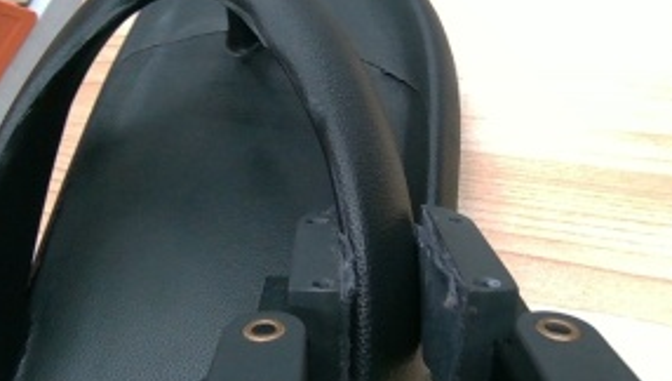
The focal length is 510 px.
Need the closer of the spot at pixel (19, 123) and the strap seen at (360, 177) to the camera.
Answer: Looks like the strap seen at (360, 177).
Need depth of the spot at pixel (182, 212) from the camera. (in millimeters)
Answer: Estimated at 154 millimeters.
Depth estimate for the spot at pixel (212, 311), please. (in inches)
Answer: I'd say 4.9 inches.
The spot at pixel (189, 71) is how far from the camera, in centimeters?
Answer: It's roughly 18.2 centimeters from the lens.
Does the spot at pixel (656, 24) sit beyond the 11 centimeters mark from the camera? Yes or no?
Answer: yes
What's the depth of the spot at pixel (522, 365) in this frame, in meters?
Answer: 0.065 meters.
